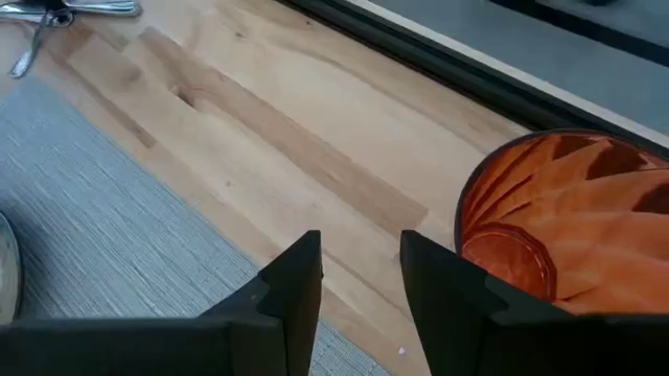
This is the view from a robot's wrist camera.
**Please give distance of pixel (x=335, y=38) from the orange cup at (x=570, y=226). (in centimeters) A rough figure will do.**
That's roughly 25 cm.

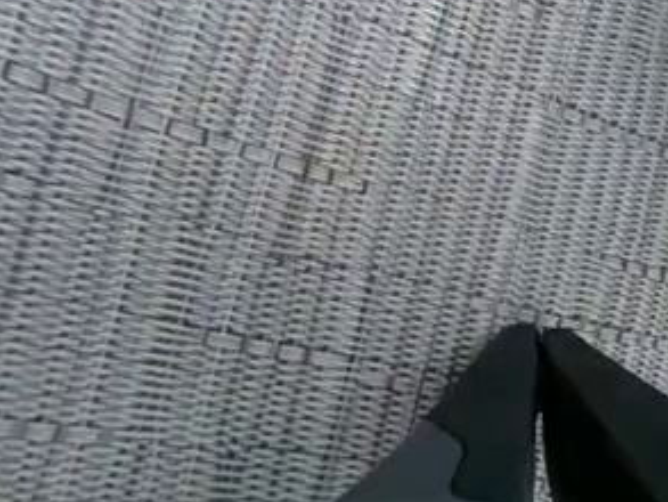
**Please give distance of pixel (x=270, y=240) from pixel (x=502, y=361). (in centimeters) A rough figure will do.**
That's roughly 3 cm.

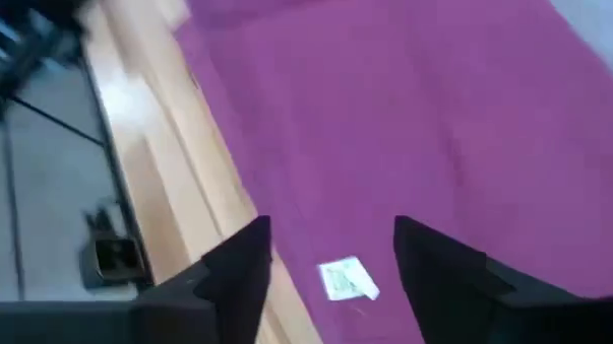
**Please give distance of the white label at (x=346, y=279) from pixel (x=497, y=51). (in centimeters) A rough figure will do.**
That's roughly 19 cm.

